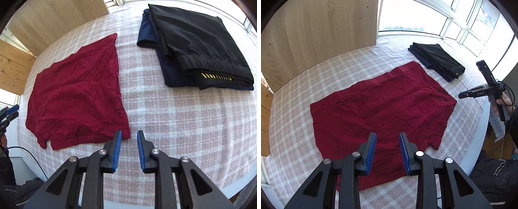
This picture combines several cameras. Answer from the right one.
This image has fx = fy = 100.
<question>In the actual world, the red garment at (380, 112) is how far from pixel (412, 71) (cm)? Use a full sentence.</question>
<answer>The straight-line distance between the red garment at (380, 112) and pixel (412, 71) is 19.1cm.</answer>
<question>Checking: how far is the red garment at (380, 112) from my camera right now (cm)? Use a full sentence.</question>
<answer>The distance from the camera to the red garment at (380, 112) is 22.9cm.</answer>
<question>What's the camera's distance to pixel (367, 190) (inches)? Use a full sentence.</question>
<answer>Along the camera's viewing axis, pixel (367, 190) is 5.7in out.</answer>
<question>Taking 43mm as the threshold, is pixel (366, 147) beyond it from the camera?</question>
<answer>Yes.</answer>
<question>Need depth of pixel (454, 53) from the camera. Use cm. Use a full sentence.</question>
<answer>From the lens, pixel (454, 53) is about 60.3cm away.</answer>
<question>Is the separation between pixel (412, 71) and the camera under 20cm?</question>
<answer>No.</answer>
